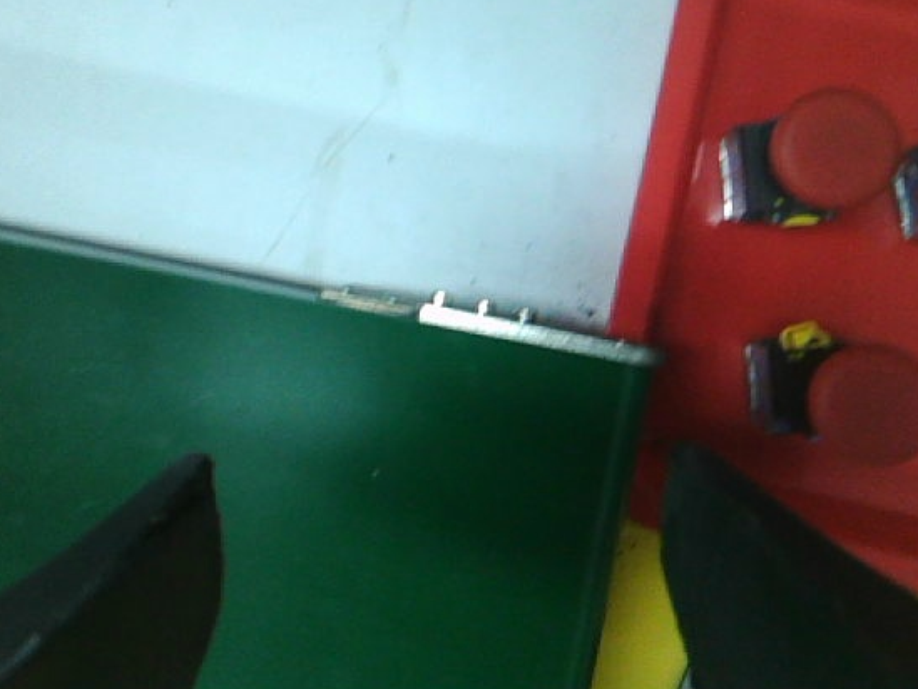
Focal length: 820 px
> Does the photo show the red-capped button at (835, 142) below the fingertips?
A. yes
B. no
B.
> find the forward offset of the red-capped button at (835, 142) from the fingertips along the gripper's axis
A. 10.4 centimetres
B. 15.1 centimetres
B.
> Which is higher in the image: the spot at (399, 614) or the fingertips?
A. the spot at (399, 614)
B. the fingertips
B.
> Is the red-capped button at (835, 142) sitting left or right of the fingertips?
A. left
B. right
B.
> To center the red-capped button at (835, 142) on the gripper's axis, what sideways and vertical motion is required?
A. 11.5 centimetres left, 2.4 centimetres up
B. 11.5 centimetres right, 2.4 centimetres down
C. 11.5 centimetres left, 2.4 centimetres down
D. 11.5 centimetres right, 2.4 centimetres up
D.
